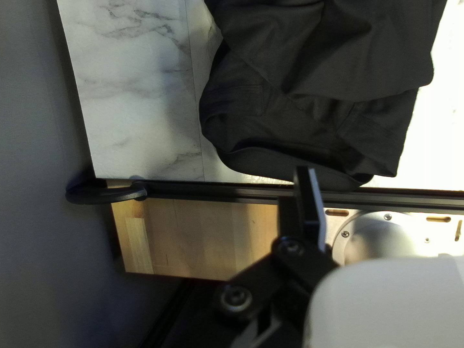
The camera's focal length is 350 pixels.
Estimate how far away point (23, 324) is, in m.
0.408
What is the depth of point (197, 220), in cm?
48.6
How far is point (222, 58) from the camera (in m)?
0.345
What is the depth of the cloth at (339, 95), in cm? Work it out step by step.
Real size ≈ 21.4 cm
Endpoints: (202, 95), (416, 95)
Apparent size = 416 − 202 = 214 px
Depth = focal length × real size ÷ apparent size = 350 × 21.4 ÷ 214 = 35.0 cm
